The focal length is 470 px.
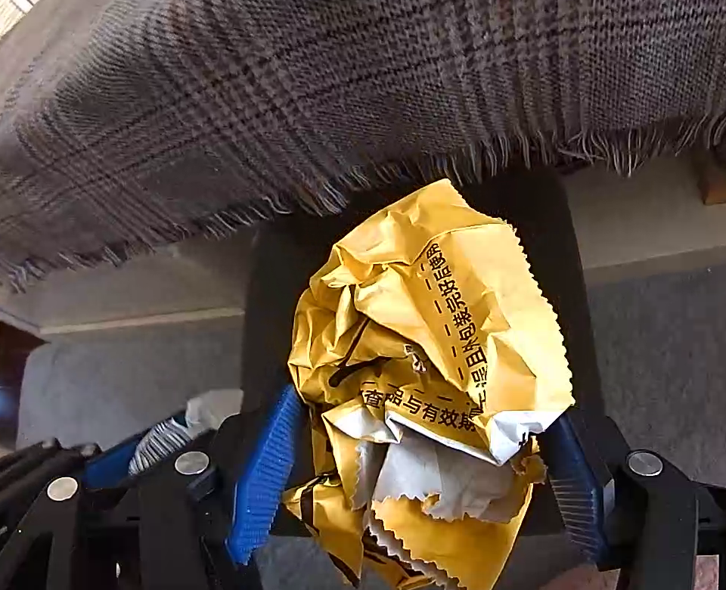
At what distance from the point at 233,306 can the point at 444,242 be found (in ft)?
1.477

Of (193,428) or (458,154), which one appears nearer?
(193,428)

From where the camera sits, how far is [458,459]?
3.77 inches

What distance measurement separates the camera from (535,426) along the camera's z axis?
8.7 cm

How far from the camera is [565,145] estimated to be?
20.1 cm

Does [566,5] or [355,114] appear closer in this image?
[566,5]

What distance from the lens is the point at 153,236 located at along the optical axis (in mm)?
300

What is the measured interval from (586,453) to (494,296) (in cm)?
3.9

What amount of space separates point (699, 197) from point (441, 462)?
40.5 centimetres

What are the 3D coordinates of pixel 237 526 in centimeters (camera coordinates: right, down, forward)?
(-2.2, 3.9, 7.1)

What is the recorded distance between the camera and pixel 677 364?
1.133ft

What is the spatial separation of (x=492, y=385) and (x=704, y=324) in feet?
1.250

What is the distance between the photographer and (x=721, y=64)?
0.430ft

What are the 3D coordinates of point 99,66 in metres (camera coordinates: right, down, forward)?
(-0.120, -0.097, 0.165)

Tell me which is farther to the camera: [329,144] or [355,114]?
[329,144]

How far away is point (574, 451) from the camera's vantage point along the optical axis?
0.259ft

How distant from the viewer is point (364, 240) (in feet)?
0.397

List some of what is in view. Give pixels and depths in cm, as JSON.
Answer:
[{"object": "crumpled yellow paper bag", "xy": [431, 367], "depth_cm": 9.7}]
